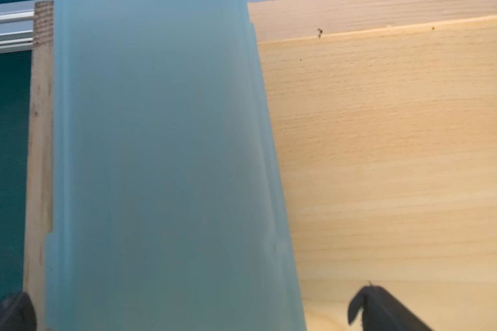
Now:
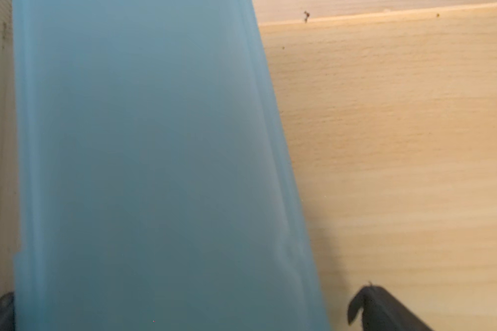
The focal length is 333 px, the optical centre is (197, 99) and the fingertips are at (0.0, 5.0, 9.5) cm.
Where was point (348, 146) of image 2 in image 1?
[358, 142]
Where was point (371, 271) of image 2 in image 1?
[380, 247]
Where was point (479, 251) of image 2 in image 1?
[474, 229]
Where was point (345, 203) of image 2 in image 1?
[357, 190]
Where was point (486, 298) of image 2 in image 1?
[480, 268]
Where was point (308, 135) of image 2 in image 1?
[324, 133]
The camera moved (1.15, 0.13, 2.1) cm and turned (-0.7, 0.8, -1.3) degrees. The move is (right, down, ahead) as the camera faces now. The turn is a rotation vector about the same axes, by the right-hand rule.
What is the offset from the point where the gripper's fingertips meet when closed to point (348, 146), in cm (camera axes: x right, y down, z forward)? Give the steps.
In image 1: (358, 142)
Lens distortion: small
Corrected for the turn = (358, 142) rotated by (0.7, -0.8, 1.3) degrees = (351, 141)
Parallax in y = 141 − 146 = -5 px, too small to triangulate
Depth by eye ≈ 12.7 cm
Right of the camera = (x − centre x) × depth ÷ focal length = (348 − 197) × 12.7 ÷ 333 = 5.8 cm
Down from the camera = (y − centre y) × depth ÷ focal length = (146 − 99) × 12.7 ÷ 333 = 1.8 cm
From the fingertips = (right, down, depth) − fingertips = (5.8, 1.8, 12.7) − (0.0, 5.0, 9.5) = (5.8, -3.2, 3.2) cm
If I closed now, would that point be between the fingertips? no
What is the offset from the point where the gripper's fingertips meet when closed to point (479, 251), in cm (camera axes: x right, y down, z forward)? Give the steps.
In image 1: (474, 229)
Lens distortion: small
Corrected for the turn = (474, 229) rotated by (0.7, -0.8, 1.3) degrees = (462, 229)
Parallax in y = 229 − 251 = -22 px
Pixels from centre = 229 − 99 = 130 px
Depth = (focal length × move down − pixels from centre × move ahead) ÷ parallax = (333 × 0.13 − 130 × 2.1) ÷ (-22) = (43.29 − 273) ÷ (-22) = -229.71 ÷ (-22) = 10.4 cm
Right of the camera ≈ 8.9 cm
Down from the camera ≈ 4.5 cm
From the fingertips = (right, down, depth) − fingertips = (8.9, 4.5, 10.4) − (0.0, 5.0, 9.5) = (8.9, -0.5, 0.9) cm
If I closed now, would that point be between the fingertips? no
